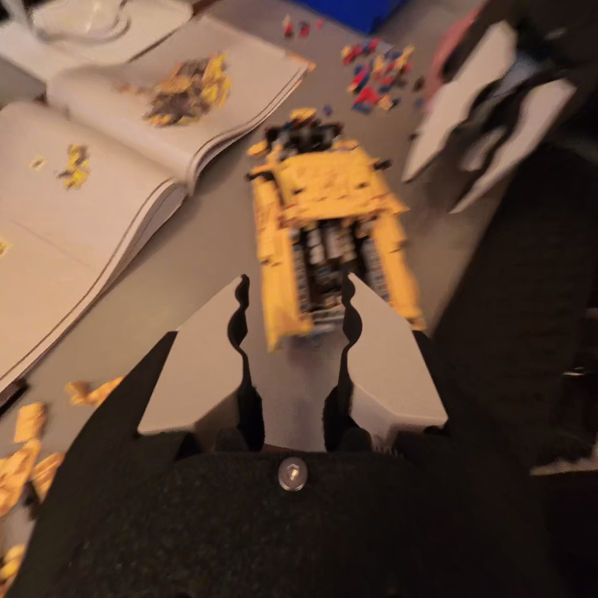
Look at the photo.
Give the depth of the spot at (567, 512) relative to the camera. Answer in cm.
17.0

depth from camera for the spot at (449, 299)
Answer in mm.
240

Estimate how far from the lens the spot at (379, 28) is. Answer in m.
0.383

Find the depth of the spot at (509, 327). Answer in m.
0.214

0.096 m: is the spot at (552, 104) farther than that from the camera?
Yes.

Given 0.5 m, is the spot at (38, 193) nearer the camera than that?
Yes.

